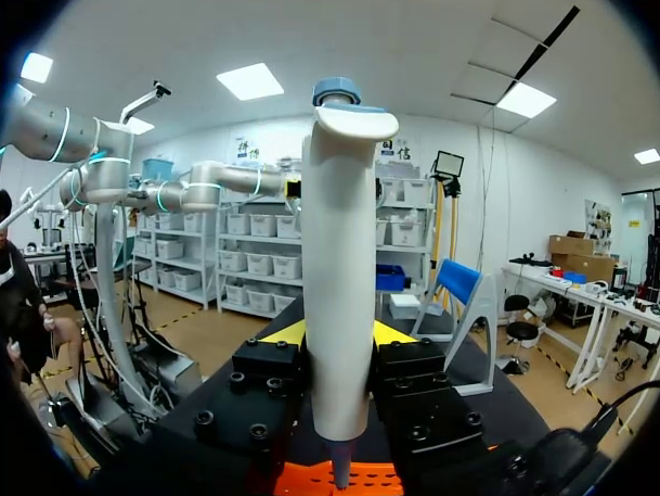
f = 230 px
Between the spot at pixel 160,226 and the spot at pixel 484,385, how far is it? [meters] 3.72 meters.
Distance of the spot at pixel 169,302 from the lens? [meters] 2.51 meters.
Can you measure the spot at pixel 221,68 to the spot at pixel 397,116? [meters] 2.17 meters.
